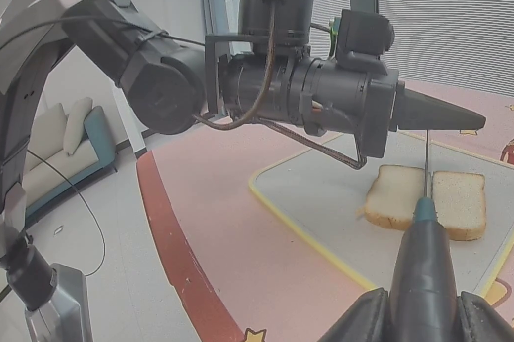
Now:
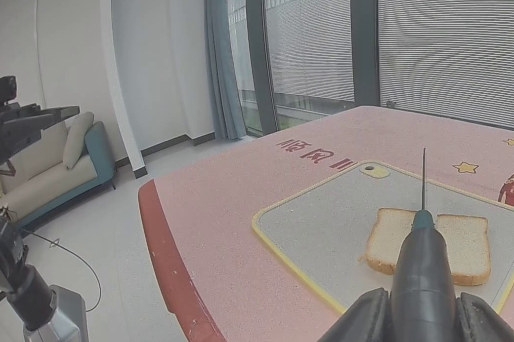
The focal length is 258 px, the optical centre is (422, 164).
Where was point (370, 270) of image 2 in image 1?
[369, 224]
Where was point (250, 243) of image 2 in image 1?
[246, 201]
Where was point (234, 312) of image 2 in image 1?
[227, 268]
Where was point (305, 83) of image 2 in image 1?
hidden
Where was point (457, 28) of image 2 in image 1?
[459, 1]
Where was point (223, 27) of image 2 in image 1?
[220, 5]
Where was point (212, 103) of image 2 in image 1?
hidden
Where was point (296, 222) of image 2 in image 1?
[294, 181]
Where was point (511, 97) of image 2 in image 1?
[513, 72]
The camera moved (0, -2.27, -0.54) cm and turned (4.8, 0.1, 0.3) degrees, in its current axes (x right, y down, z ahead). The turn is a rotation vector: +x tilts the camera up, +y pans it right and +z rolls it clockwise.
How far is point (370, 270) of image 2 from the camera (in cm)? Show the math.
Match in image 1: (369, 224)
Lens distortion: too large to triangulate
Depth ≈ 20.1 cm
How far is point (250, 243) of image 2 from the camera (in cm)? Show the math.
Match in image 1: (246, 201)
Lens distortion: too large to triangulate
Depth ≈ 22.0 cm
